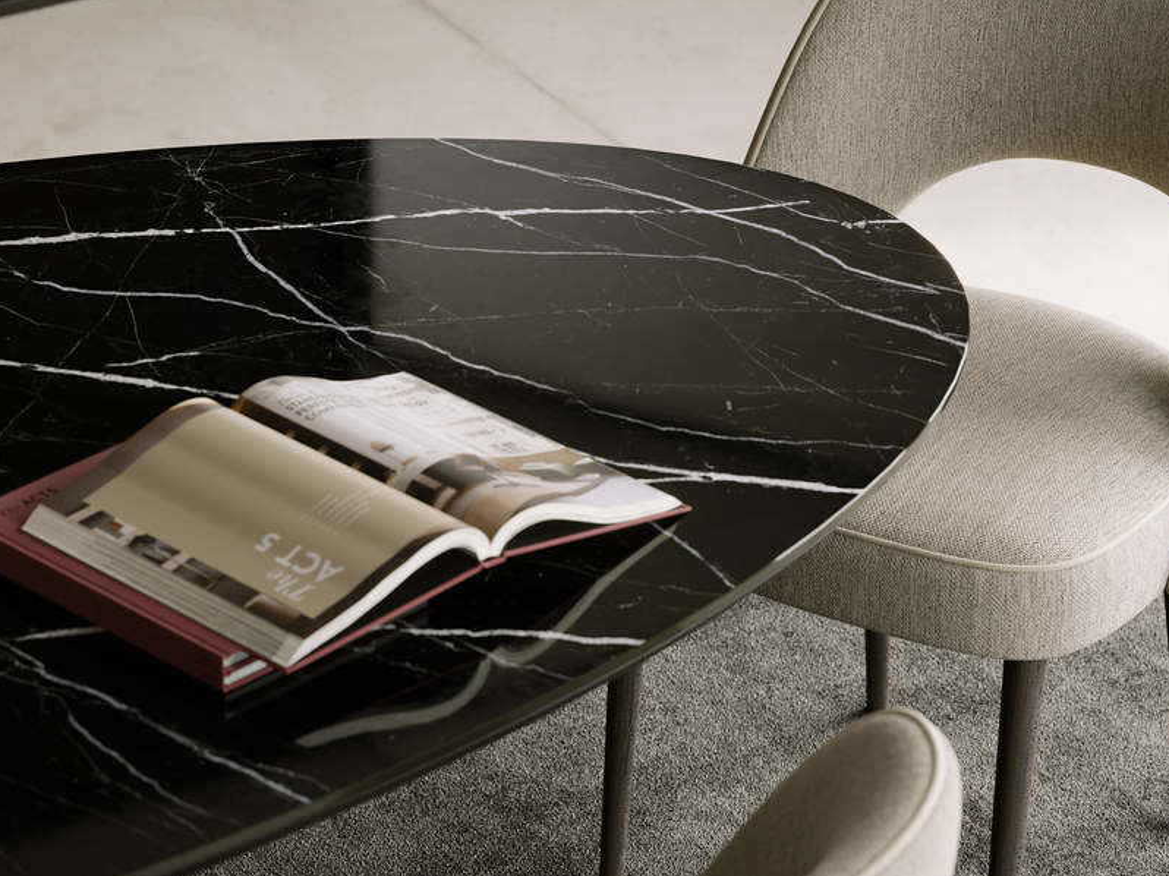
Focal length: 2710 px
distance the open book @ x=328, y=506 and the surface at x=699, y=407
Tell me briefly.
0.37 m or so.

Is it the chair seat cushion @ x=1023, y=492 or the open magazine page @ x=457, y=454 that's farther from the camera? Tell me briefly.
Looks like the chair seat cushion.

Between the open magazine page @ x=457, y=454 and the surface at x=608, y=602, what's the distance? Tell me briefly.
Roughly 0.17 m.

Need depth of the open book @ x=328, y=506 from the camera. Tell me briefly.
Approximately 1.88 m.

Is the red book cover @ x=123, y=601 more distant from the camera than 0.9 m? Yes or no?
Yes.

hey which is further back, the surface at x=1114, y=131 or the surface at x=699, y=407
Answer in a sentence.
The surface at x=1114, y=131 is further.

Find the distance between the surface at x=608, y=602 and the camera. Answer in a sentence.
The surface at x=608, y=602 sits about 1.90 m away.

